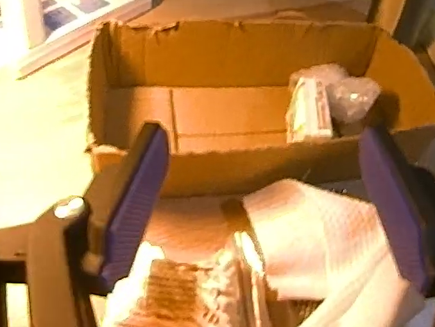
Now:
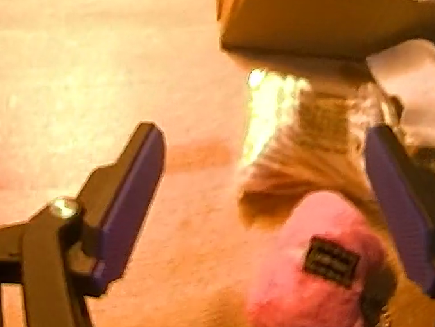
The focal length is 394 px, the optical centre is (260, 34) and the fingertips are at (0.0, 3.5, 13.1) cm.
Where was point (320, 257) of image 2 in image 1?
out of view
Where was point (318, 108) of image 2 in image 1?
[168, 278]
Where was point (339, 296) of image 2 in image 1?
out of view
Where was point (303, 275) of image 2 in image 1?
out of view
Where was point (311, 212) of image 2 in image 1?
out of view
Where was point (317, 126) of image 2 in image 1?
[167, 297]
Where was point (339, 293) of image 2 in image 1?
out of view
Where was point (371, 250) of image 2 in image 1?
out of view
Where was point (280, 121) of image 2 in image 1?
[133, 293]
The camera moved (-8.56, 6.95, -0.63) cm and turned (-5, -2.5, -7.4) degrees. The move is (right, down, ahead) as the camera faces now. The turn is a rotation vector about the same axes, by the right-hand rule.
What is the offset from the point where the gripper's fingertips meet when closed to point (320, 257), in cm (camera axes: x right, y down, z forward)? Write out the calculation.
Match in image 1: out of view, so can't triangulate
Estimated depth ≈ 13.3 cm
Right of the camera ≈ 2.3 cm
Down from the camera ≈ 8.6 cm
From the fingertips = (right, down, depth) - fingertips = (2.3, 8.6, 13.3) - (0.0, 3.5, 13.1) = (2.3, 5.1, 0.2) cm
If I closed now, would that point be between the fingertips? no
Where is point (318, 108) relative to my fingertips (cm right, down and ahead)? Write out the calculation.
Match in image 1: (168, 278)
Lens distortion: too large to triangulate
Estimated depth ≈ 19.6 cm
Right of the camera = (x - centre x) * depth / focal length = (318 - 260) * 19.6 / 394 = 2.9 cm
Down from the camera = (y - centre y) * depth / focal length = (108 - 34) * 19.6 / 394 = 3.7 cm
From the fingertips = (right, down, depth) - fingertips = (2.9, 3.7, 19.6) - (0.0, 3.5, 13.1) = (2.9, 0.2, 6.5) cm
If I closed now, would that point be between the fingertips? no
